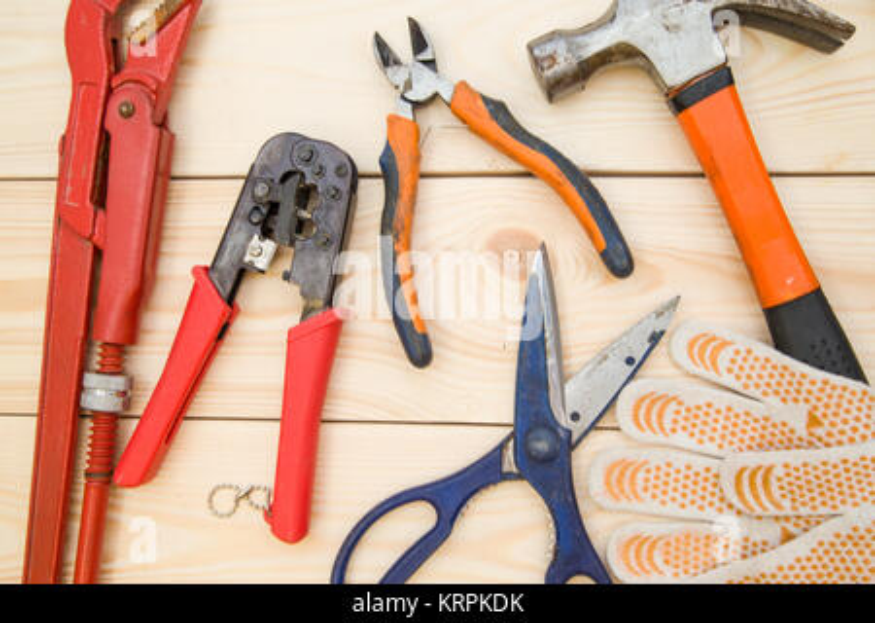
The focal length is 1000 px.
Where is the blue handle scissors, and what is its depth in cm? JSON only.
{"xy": [533, 439], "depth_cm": 47.7}
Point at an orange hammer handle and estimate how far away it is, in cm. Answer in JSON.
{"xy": [761, 224], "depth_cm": 47.1}
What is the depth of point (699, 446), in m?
0.485
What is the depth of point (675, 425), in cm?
48.8
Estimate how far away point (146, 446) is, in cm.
48.7
